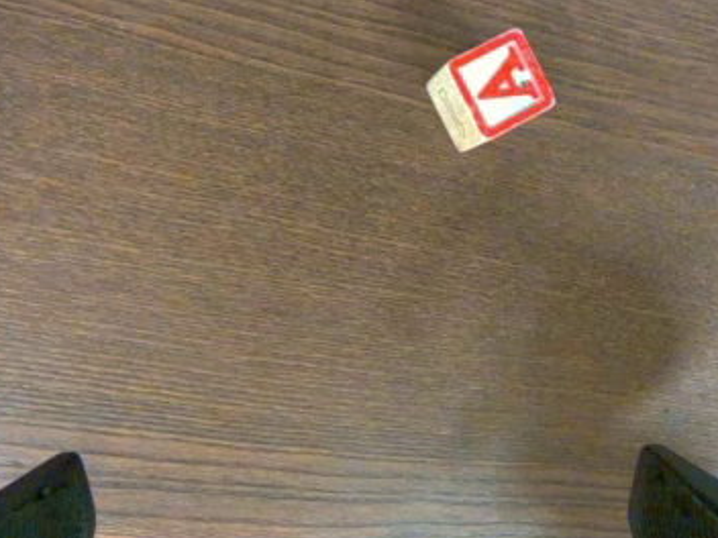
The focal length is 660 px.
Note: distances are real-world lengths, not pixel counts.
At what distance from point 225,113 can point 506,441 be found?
0.164 meters

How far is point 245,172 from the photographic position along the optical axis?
0.243 m

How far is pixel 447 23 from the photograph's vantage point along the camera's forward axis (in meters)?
0.251

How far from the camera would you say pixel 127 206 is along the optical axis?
0.238m

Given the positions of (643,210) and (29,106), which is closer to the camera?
(29,106)

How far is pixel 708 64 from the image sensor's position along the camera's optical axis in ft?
0.869

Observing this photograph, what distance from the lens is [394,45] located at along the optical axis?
0.815ft

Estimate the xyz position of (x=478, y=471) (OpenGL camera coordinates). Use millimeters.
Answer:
(46, -79, -258)

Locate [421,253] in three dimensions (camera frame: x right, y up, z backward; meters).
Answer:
(0.024, 0.006, -0.252)

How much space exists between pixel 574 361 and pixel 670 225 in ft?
0.223

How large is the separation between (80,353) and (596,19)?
23.4 centimetres

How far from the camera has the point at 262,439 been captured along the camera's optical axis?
24.7cm

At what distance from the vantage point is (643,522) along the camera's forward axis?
0.300 feet

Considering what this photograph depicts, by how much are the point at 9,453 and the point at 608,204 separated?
0.242 meters

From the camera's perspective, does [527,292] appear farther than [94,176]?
Yes

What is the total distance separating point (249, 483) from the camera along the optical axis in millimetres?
247

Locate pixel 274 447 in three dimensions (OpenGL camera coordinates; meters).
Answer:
(-0.031, -0.066, -0.247)

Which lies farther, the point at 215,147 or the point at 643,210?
the point at 643,210

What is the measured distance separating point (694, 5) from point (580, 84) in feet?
0.198

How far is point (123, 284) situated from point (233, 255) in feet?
0.132

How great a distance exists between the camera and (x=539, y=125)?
0.841ft
